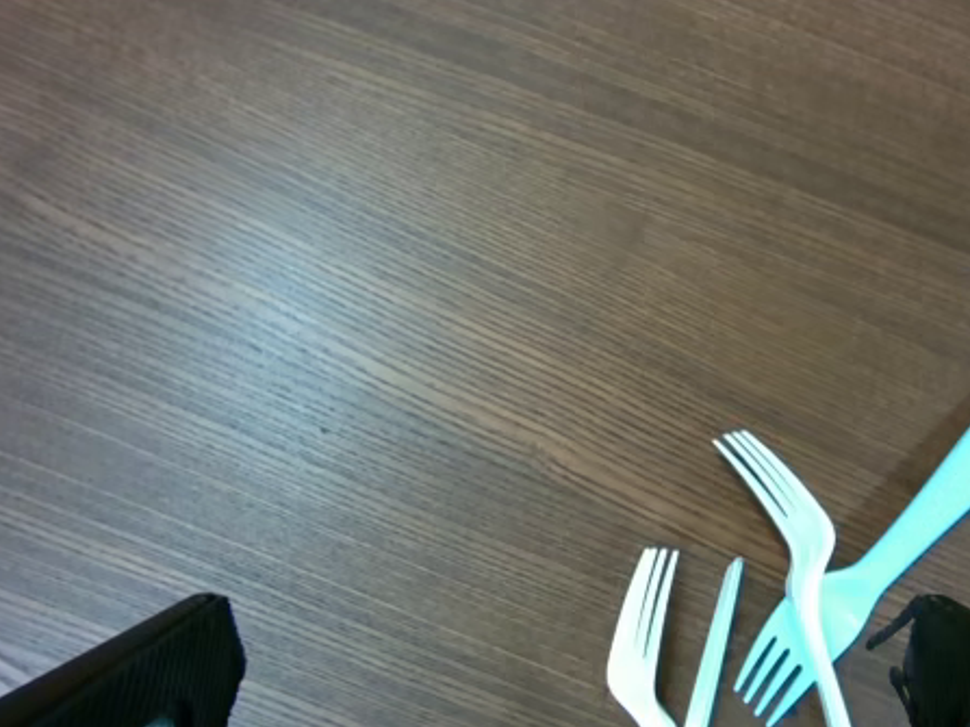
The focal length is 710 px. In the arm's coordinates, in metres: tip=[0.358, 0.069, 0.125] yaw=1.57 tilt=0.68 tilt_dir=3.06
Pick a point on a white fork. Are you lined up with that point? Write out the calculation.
White fork: at (634, 649)
Where the gripper would land if lowered straight down: (543, 577)
Error right in the picture: about 0.030 m
Error up in the picture: about -0.023 m
Picture right, in the arm's axes = (cos(yaw), sin(yaw)) = (cos(1.57), sin(1.57)) = (0.001, 1.000)
Picture up, in the arm's axes = (-sin(yaw), cos(yaw)) = (-1.000, 0.001)
Move = error right * picture right + error up * picture up = 0.030 * (0.001, 1.000) + (-0.023) * (-1.000, 0.001) = (0.023, 0.030) m
Goal = tip + move = (0.358, 0.069) + (0.023, 0.030) = (0.381, 0.099) m
Length of the move = sqrt(0.023^2 + 0.030^2) = 0.038 m
Lined up (within 0.02 m)? 0.038 >= 0.02, so no
